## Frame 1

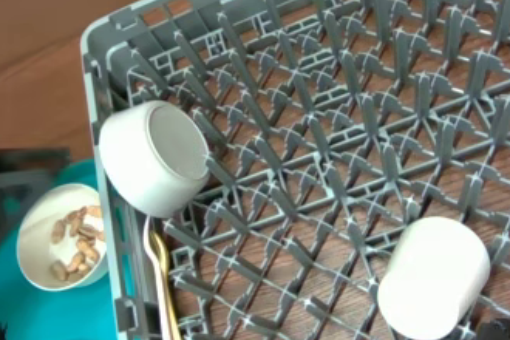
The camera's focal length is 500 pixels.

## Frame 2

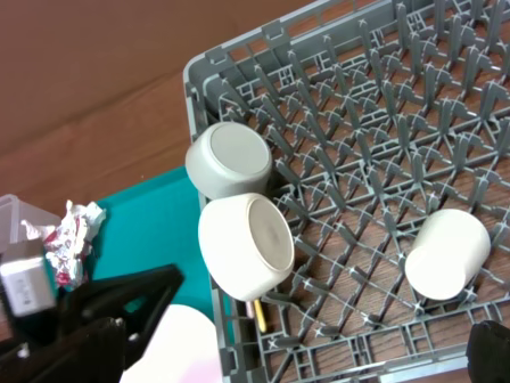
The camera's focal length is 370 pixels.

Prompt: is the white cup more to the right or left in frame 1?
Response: Right.

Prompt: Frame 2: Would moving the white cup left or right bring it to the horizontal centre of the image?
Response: Left.

